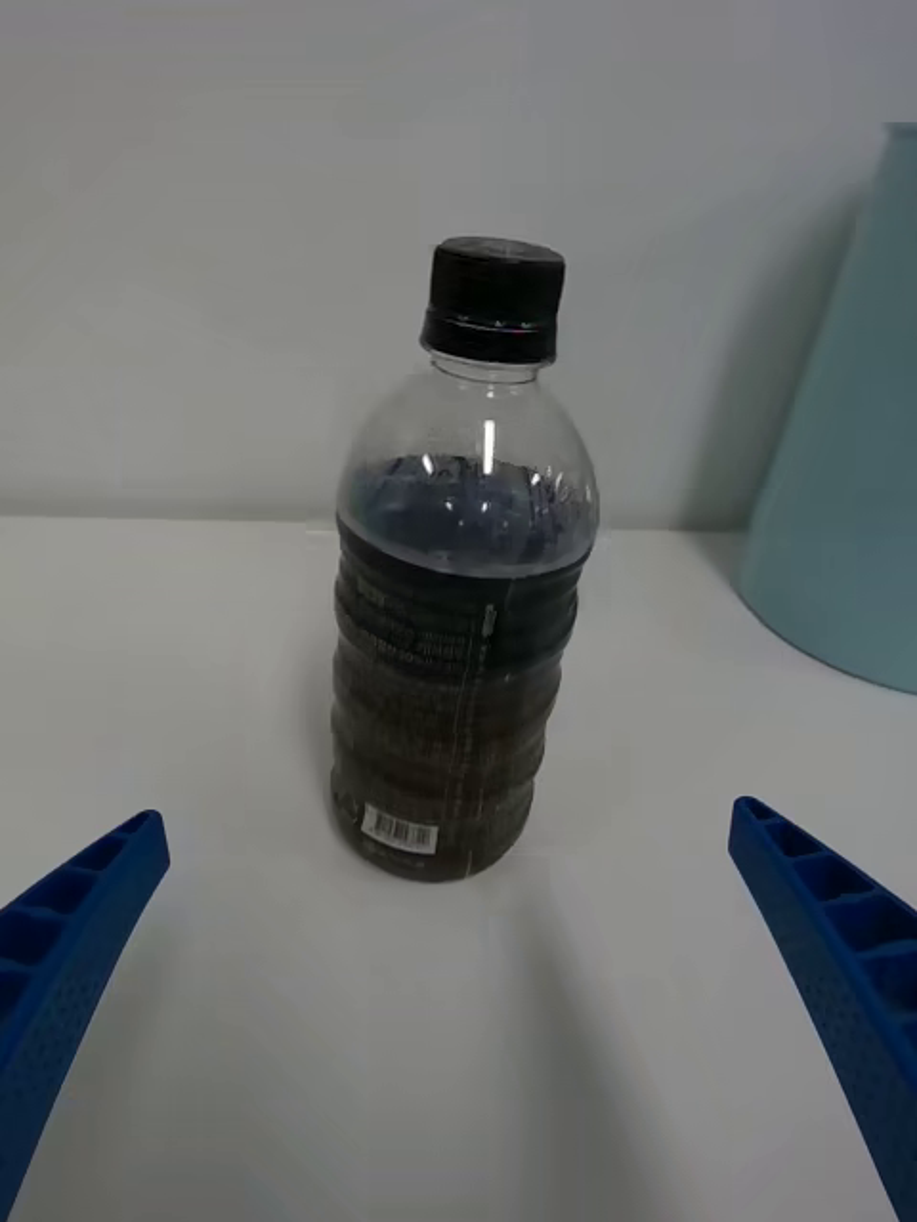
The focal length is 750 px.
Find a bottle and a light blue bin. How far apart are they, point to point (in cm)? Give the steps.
Bottle: pixel (467, 527), depth ≈ 17.1 cm
Light blue bin: pixel (831, 545), depth ≈ 34.8 cm
Offset across the image ≈ 17.3 cm
Depth offset = 34.8 - 17.1 = 17.7 cm
Straight-line distance = √(offset across the image² + depth offset²) = √(17.3² + 17.7²) = 24.8 cm
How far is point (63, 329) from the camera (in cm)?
36.9
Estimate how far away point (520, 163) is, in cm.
35.1
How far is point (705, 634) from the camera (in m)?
0.384
